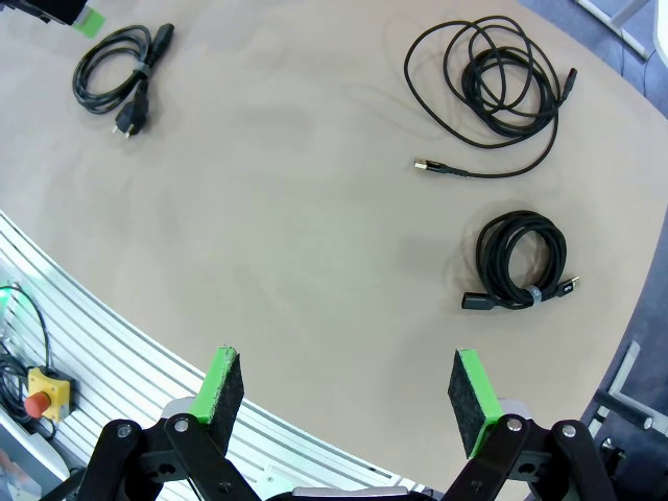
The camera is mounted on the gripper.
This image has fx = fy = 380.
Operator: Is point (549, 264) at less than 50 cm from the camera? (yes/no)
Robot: Yes.
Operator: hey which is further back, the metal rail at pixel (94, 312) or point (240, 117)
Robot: The metal rail at pixel (94, 312), it's more distant.
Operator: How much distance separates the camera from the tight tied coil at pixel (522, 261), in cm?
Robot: Roughly 38 cm from the viewpoint.
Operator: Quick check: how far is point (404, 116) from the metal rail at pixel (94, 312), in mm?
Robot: Close to 554 mm.
